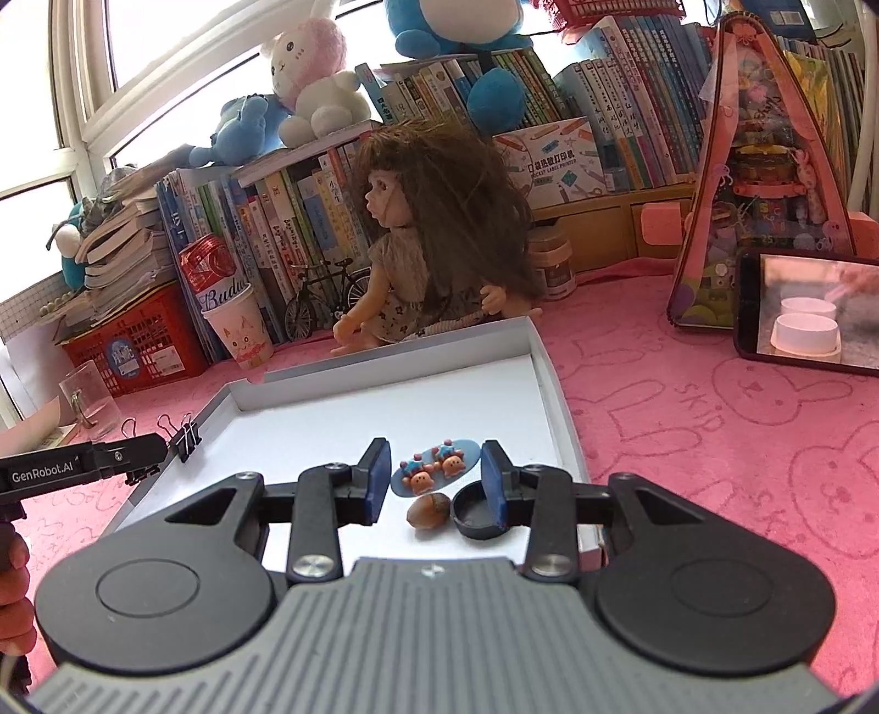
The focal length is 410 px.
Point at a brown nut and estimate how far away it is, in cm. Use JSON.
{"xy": [428, 512], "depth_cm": 19.4}
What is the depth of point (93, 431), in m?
0.430
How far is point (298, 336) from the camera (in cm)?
54.6
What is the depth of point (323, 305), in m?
0.534
